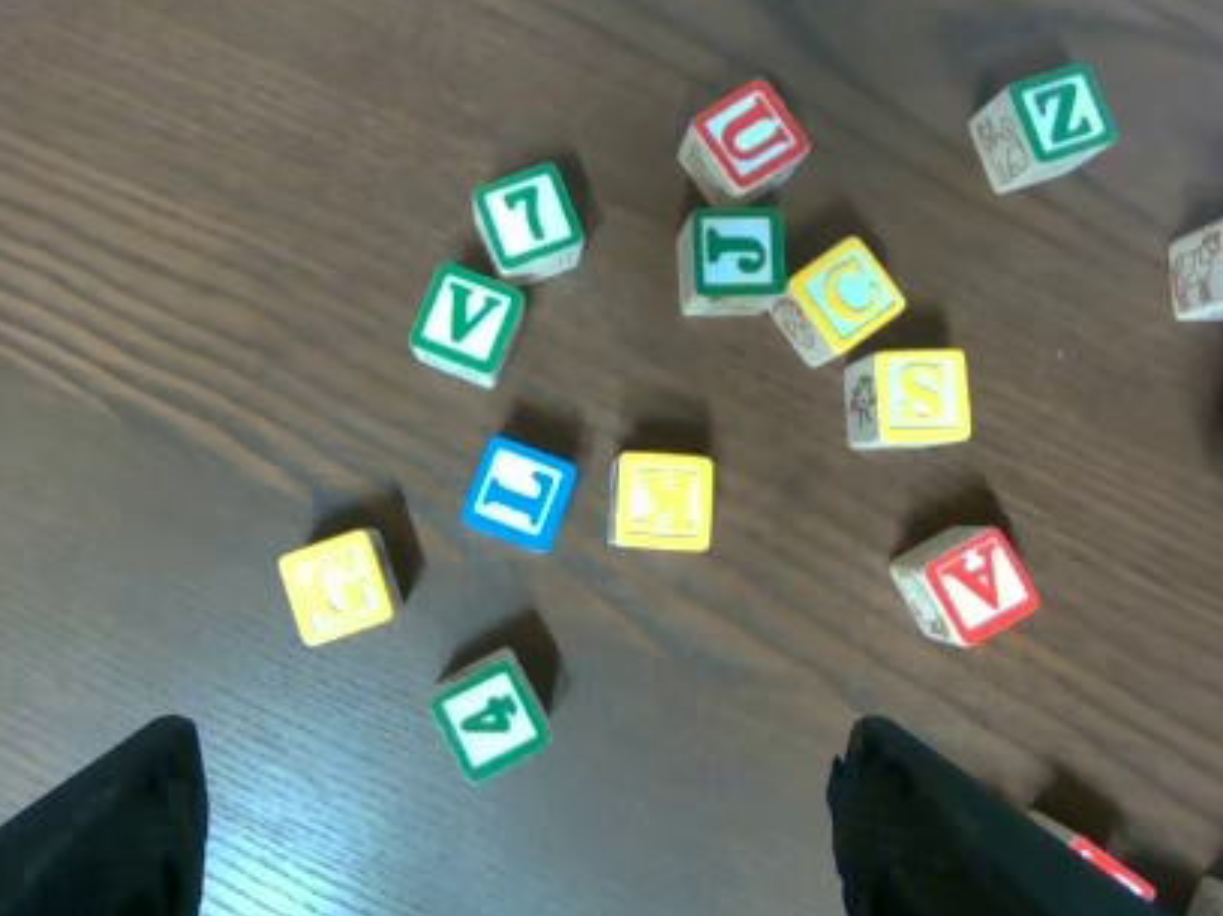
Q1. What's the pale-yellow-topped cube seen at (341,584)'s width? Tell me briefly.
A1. Side to side, the width of the pale-yellow-topped cube seen at (341,584) is about 33 millimeters.

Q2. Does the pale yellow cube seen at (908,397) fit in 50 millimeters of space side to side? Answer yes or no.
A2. yes

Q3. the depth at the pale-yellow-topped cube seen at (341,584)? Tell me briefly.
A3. The range from the camera to the pale-yellow-topped cube seen at (341,584) is 311 millimeters.

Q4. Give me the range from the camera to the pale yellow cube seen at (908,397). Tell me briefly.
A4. The depth of the pale yellow cube seen at (908,397) is 317 millimeters.

